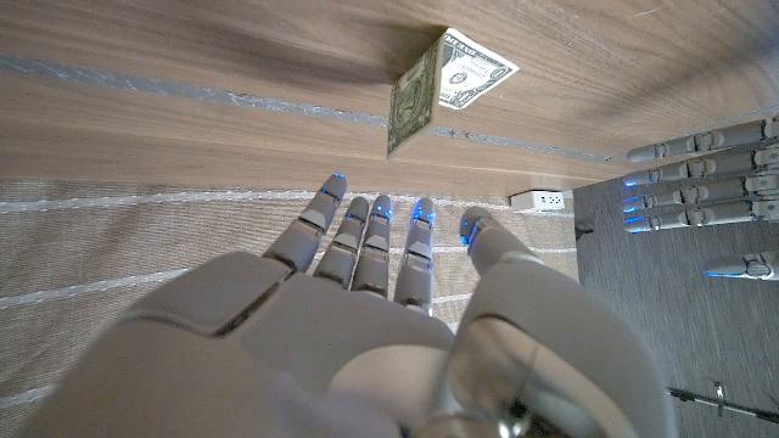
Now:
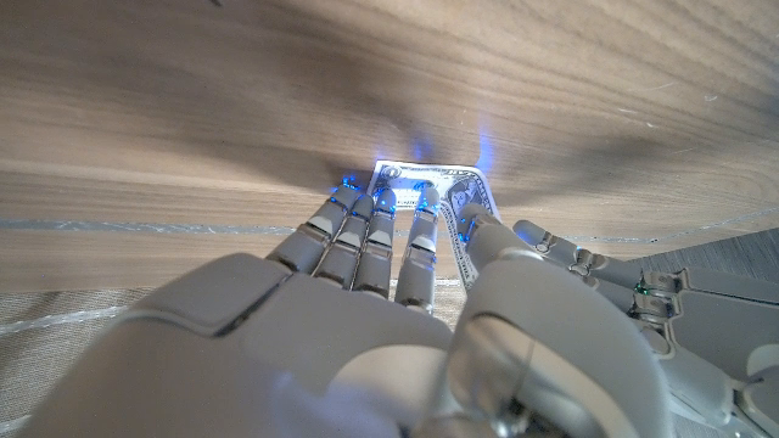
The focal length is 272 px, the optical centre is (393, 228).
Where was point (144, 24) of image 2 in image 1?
out of view
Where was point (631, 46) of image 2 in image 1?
out of view
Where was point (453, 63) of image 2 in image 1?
out of view
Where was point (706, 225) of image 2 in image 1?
[655, 136]
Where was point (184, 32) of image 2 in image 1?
out of view
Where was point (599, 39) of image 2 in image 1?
out of view
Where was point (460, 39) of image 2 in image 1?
out of view
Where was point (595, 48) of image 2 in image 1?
out of view
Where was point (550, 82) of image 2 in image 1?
out of view
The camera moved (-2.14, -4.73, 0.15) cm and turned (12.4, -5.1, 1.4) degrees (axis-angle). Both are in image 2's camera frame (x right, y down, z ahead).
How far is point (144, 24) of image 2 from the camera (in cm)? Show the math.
In image 1: out of view, so can't triangulate
Estimated depth: about 8.4 cm
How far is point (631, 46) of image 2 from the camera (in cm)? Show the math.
In image 1: out of view, so can't triangulate
Estimated depth: about 10.8 cm
